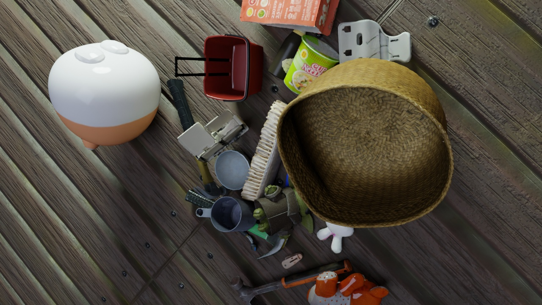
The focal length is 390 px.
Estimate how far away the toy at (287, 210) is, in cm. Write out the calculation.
Opposite edges: (253, 216), (311, 216)
Physical size across the view ≈ 13.9 cm
Size in pixels = 311 - 253 = 58 px
Distance from the camera = focal length × physical size / size in pixels = 390 × 13.9 / 58 = 93.5 cm
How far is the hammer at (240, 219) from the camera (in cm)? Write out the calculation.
Opposite edges: (189, 190), (278, 251)
Physical size across the view ≈ 28.8 cm
Size in pixels = √((278 - 189)² + (251 - 190)²) = 108 px
Distance from the camera = focal length × physical size / size in pixels = 390 × 28.8 / 108 = 104.0 cm
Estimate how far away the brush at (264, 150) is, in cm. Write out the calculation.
Opposite edges: (284, 102), (252, 201)
Physical size across the view ≈ 25.1 cm
Size in pixels = √((284 - 252)² + (201 - 102)²) = 104 px
Distance from the camera = focal length × physical size / size in pixels = 390 × 25.1 / 104 = 94.1 cm
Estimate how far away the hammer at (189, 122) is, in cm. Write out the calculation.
Opposite edges: (167, 81), (215, 198)
Physical size across the view ≈ 33.3 cm
Size in pixels = √((215 - 167)² + (198 - 81)²) = 126 px
Distance from the camera = focal length × physical size / size in pixels = 390 × 33.3 / 126 = 103.1 cm
